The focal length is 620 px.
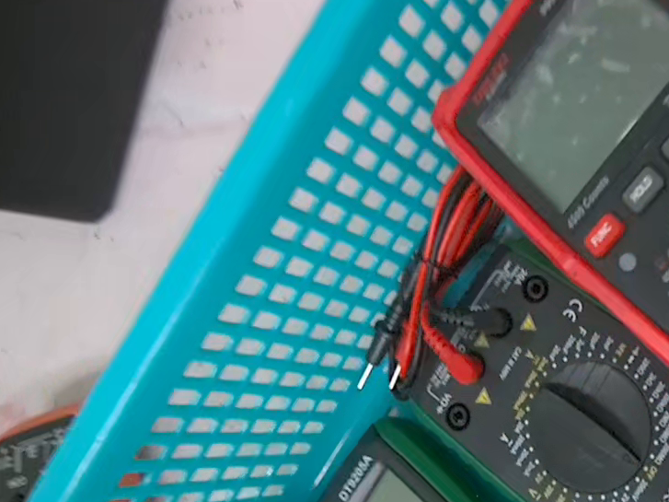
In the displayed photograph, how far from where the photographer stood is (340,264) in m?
0.240

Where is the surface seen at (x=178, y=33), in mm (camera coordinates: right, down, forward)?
(-77, -109, 377)

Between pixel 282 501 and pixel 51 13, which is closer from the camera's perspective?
pixel 282 501

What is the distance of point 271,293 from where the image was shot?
0.747ft

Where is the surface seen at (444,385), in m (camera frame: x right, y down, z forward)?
(0.044, 0.049, 0.241)

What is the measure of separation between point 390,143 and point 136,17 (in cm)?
19.3

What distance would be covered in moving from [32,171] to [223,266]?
16.2 cm

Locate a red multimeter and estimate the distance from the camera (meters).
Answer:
[640,136], 0.156 meters

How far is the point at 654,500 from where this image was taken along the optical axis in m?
0.193

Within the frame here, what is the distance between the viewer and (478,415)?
231 mm

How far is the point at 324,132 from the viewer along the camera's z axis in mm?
207

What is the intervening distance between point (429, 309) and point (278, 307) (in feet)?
0.184

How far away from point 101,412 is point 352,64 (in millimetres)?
129

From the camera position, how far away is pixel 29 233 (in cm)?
41.5

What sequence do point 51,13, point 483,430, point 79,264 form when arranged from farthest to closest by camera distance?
point 79,264
point 51,13
point 483,430

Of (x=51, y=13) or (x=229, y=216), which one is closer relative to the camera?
(x=229, y=216)

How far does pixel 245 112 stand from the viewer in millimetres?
348

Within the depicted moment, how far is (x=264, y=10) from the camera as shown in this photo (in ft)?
1.148
